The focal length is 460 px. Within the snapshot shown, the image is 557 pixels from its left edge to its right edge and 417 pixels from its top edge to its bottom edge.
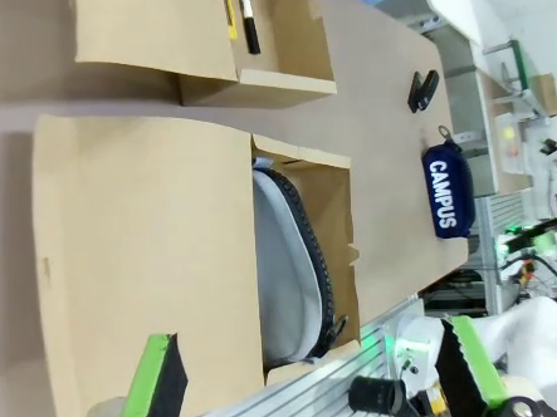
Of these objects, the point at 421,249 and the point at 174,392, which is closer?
the point at 174,392

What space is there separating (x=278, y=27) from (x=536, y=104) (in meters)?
1.992

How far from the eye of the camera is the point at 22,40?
342 millimetres

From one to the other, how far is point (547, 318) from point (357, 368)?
0.435 m

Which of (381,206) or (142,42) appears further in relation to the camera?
(381,206)

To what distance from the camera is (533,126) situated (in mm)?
2539

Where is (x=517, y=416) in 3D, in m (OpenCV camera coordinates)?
(0.052, 0.045, 0.083)

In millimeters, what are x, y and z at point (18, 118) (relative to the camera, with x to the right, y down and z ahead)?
(-221, -77, 339)

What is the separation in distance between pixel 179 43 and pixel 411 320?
95.2cm

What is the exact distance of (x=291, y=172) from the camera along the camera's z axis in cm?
59.6

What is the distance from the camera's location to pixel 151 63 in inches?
12.21

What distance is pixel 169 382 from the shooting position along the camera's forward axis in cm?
11.7

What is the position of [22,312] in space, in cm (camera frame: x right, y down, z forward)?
(-21.0, 8.3, 32.5)

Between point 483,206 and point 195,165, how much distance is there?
71.06 inches

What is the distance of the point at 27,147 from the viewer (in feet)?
1.127

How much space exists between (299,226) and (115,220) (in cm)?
19.3

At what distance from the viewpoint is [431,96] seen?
0.981m

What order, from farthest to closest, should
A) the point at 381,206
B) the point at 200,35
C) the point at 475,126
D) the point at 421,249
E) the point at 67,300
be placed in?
the point at 475,126 > the point at 421,249 > the point at 381,206 > the point at 200,35 > the point at 67,300

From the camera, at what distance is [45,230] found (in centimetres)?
29.0

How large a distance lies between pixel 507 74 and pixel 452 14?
0.957 meters

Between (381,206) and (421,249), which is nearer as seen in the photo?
(381,206)

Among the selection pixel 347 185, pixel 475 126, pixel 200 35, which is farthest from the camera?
pixel 475 126

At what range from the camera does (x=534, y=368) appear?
2.599 ft
